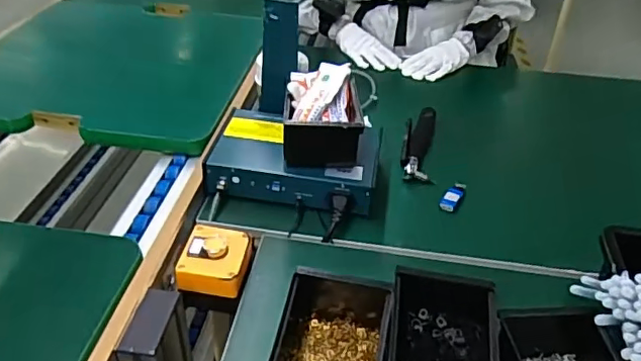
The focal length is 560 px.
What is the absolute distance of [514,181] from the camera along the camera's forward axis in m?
1.105

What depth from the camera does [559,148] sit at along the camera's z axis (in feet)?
3.728

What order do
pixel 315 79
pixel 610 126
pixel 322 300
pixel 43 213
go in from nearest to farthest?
pixel 322 300 → pixel 315 79 → pixel 610 126 → pixel 43 213

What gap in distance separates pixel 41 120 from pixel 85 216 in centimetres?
50.2

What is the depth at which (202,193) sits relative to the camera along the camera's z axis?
2.517ft

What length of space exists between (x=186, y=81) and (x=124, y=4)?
1.240ft

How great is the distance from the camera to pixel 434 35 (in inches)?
46.80

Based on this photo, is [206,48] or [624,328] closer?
[624,328]

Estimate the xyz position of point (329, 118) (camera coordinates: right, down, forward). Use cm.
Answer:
(1.2, -8.4, 76.8)

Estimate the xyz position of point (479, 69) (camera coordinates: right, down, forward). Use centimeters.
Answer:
(35.2, -24.6, 123.9)

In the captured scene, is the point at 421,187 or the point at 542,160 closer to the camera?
the point at 421,187

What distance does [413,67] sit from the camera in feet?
3.689

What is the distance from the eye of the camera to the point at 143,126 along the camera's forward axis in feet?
7.665

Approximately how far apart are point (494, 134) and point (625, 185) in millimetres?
332

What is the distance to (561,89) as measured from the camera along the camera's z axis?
122.6 cm

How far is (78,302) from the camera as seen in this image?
0.616 meters

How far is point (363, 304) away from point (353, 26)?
2.426ft

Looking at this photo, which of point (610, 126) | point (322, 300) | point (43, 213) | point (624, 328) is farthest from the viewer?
point (43, 213)

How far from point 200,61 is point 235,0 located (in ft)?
0.939

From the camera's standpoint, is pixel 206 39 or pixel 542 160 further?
pixel 206 39

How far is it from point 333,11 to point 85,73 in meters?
1.342

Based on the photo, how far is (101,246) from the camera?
66.8cm

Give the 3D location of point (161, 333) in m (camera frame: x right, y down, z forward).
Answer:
(-0.161, 0.155, 0.573)
